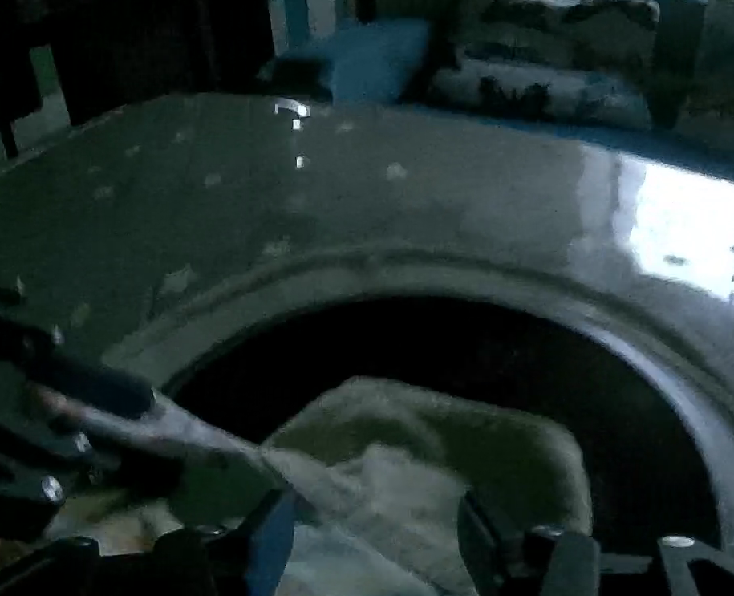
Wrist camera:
Give me the range from the camera to pixel 257,220. I need it in cm. Format: JSON -> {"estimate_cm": 37.8}
Say the depth of pixel 537,387. I need it in cm. Format: JSON -> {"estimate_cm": 23.8}
Give the depth of pixel 571,366 relative to the camera. I need it in cm. Format: JSON -> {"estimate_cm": 24.5}
